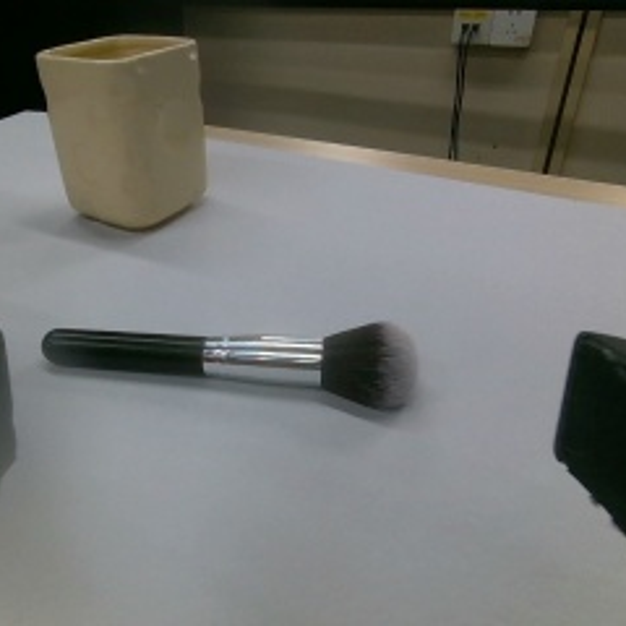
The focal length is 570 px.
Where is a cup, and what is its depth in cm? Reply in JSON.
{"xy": [118, 82], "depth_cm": 32.1}
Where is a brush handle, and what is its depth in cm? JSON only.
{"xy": [76, 348], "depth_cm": 25.7}
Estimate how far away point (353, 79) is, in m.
1.47
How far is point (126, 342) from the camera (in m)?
0.25
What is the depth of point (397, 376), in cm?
21.9
